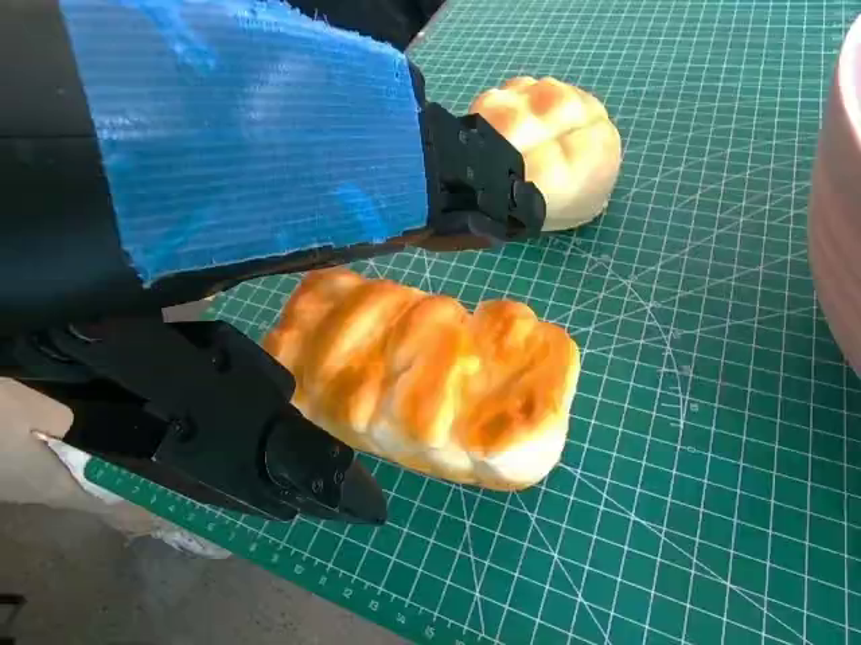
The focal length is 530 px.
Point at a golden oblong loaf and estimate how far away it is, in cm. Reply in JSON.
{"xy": [431, 382], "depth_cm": 16.0}
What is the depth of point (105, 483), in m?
0.203
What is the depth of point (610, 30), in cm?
34.2
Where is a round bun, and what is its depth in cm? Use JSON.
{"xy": [558, 141], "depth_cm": 22.0}
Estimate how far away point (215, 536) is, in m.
0.184
